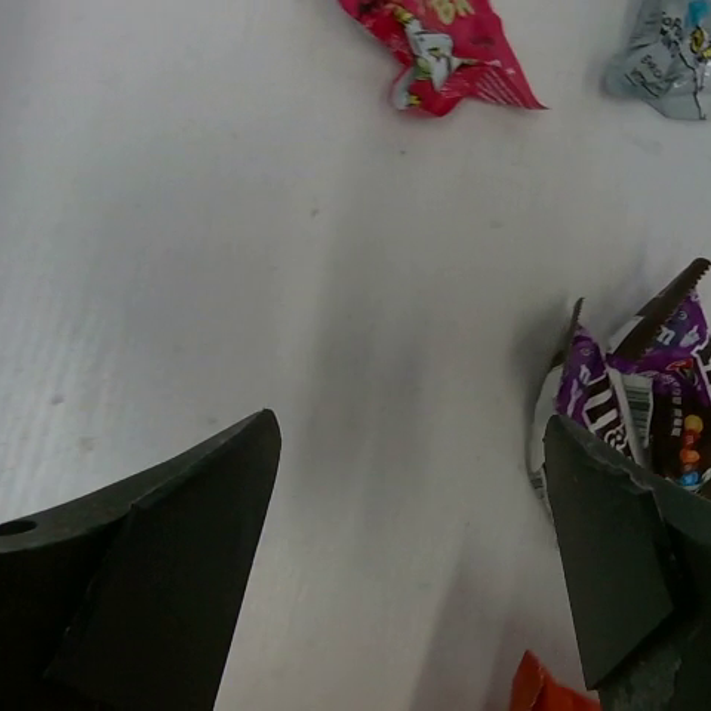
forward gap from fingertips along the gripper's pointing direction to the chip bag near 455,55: 0.17 meters.
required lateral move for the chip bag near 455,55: Right.
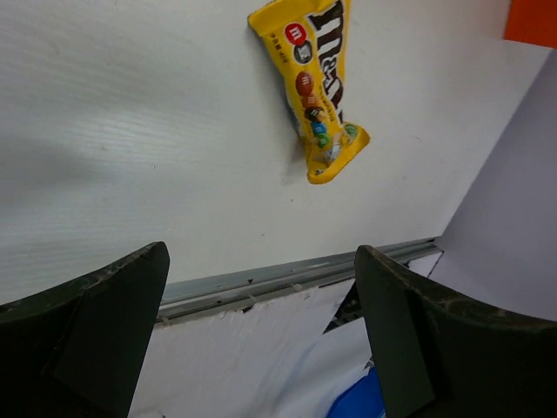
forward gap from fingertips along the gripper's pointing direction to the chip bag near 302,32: 0.11 meters.
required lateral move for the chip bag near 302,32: Right.
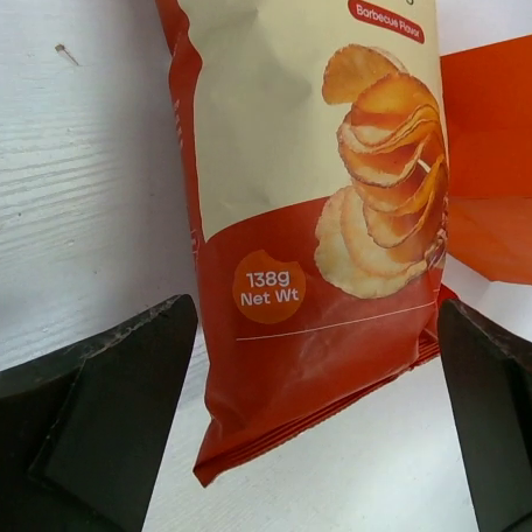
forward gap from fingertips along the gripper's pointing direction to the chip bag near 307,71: 0.07 meters.
